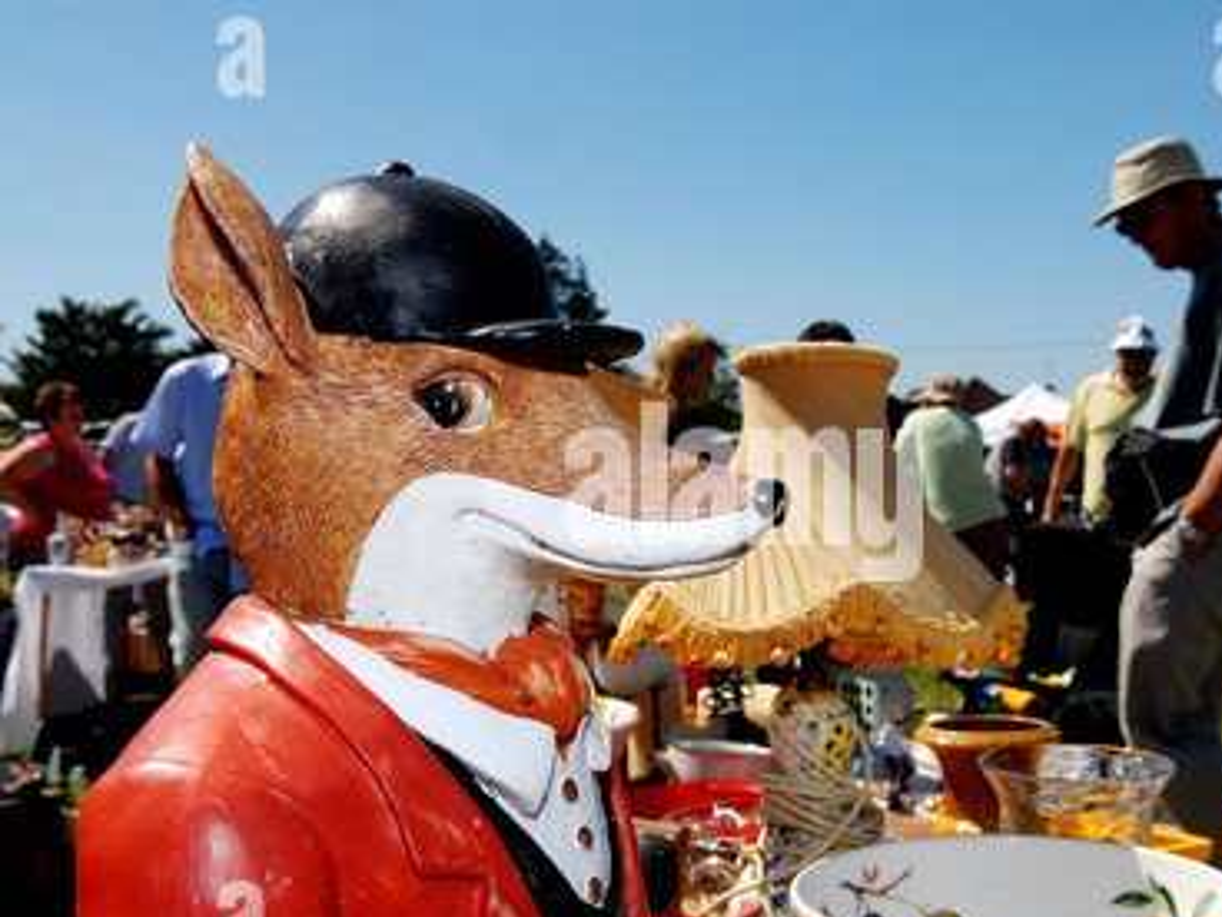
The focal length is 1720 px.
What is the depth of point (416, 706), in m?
0.90
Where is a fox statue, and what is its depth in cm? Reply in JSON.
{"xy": [396, 619], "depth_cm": 92.2}
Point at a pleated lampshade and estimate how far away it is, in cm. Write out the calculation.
Location: (831, 539)
Endpoints: (768, 347), (871, 666)
Apparent size = sqrt((871 - 768)^2 + (666 - 347)^2) = 335 px
True size: about 23.8 cm
Distance = focal length * true size / apparent size = 1720 * 23.8 / 335 = 122.2 cm
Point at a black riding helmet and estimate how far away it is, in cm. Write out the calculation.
Location: (433, 270)
Endpoints: (283, 220), (639, 347)
Apparent size = sqrt((639 - 283)^2 + (347 - 220)^2) = 378 px
True size: about 20.2 cm
Distance = focal length * true size / apparent size = 1720 * 20.2 / 378 = 91.9 cm
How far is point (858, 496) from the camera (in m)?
1.23
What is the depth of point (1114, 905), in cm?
110.4
